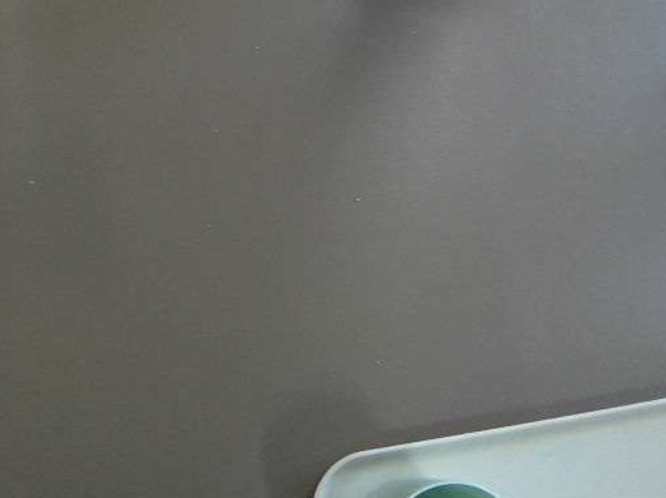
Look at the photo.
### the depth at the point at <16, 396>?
The depth is 342 millimetres.

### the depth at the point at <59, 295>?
The depth is 358 millimetres.

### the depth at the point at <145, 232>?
The depth is 376 millimetres.

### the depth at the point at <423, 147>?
The depth is 428 millimetres.

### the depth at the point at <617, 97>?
The depth is 471 millimetres.

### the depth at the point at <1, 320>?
The depth is 349 millimetres.

